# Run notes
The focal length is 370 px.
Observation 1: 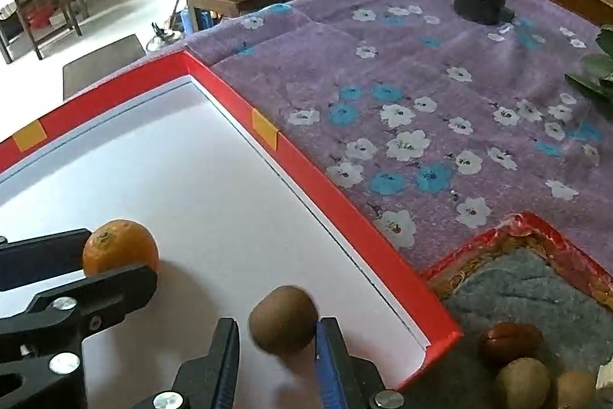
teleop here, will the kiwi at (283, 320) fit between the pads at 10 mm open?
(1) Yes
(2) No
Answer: 2
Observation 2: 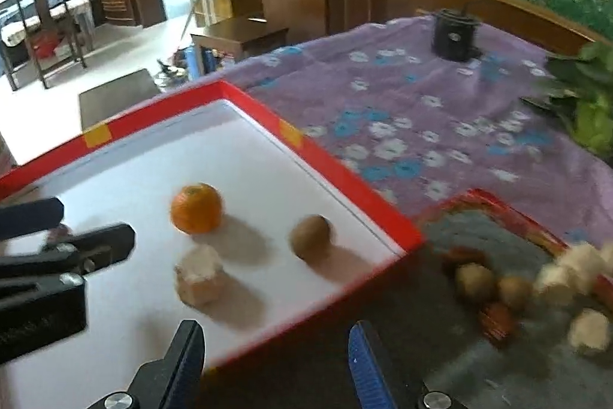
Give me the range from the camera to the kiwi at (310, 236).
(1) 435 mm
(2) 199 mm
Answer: 2
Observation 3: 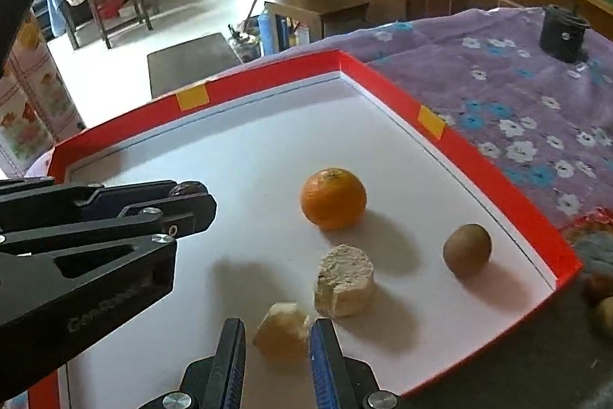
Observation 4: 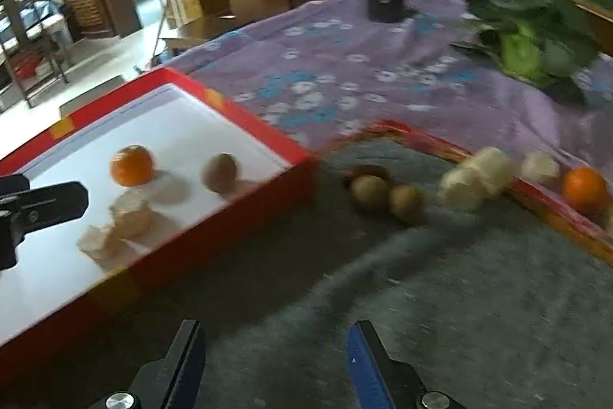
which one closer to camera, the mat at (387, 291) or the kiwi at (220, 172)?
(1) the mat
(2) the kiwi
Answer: 1
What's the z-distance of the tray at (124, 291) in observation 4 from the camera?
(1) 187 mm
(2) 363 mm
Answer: 1
